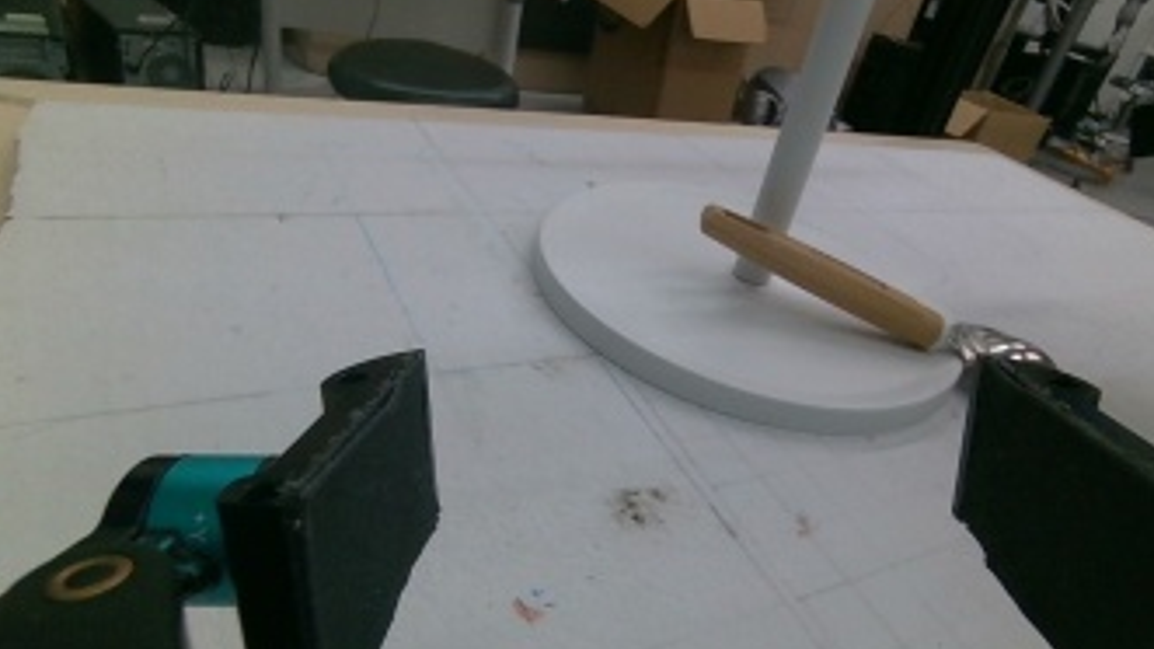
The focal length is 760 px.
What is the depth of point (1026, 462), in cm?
8.7
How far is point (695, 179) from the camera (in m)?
0.498
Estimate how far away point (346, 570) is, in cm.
7.3
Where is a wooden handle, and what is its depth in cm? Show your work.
Location: (768, 249)
Endpoints: (701, 215), (938, 334)
Apparent size = sqrt((938 - 701)^2 + (334 - 215)^2) = 265 px
Physical size: about 11.9 cm
Depth = focal length * physical size / apparent size = 760 * 11.9 / 265 = 34.1 cm
